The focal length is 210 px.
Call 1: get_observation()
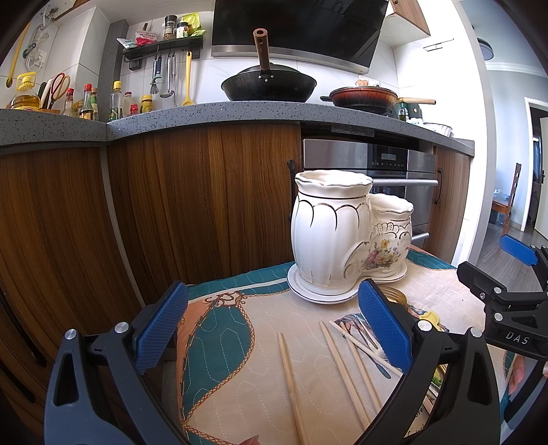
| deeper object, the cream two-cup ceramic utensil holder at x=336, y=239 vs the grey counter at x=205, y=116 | The grey counter |
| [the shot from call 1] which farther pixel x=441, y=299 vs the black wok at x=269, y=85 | The black wok at x=269, y=85 |
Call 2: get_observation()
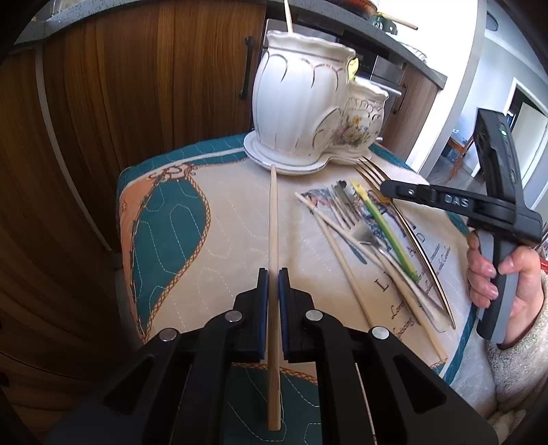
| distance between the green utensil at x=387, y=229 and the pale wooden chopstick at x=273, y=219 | 12.2 centimetres |
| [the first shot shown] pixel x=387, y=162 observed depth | 54.6 centimetres |
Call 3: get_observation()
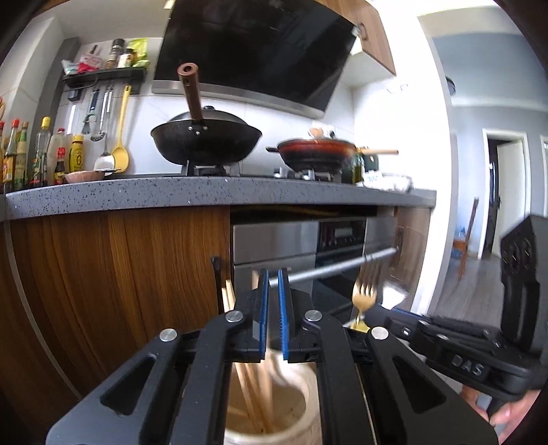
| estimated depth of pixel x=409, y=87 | 81.1 centimetres |
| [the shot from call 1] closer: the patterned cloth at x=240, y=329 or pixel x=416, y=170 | The patterned cloth at x=240, y=329 |
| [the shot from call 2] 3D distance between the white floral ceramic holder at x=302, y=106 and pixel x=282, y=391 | 20.5 centimetres |
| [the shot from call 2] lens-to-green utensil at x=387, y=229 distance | 19.0 centimetres |
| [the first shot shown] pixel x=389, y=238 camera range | 21.9 centimetres |
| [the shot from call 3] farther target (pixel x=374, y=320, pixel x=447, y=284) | Pixel x=447, y=284 |
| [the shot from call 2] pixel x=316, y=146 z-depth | 19.7 centimetres |
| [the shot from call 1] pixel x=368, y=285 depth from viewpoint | 9.9 centimetres |
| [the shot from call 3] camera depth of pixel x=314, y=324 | 7.2 centimetres |
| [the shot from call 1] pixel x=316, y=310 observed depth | 23.2 centimetres |
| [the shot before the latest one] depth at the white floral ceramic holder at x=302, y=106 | 15.3 centimetres |
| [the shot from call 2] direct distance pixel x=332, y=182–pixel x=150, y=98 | 37.0 centimetres |
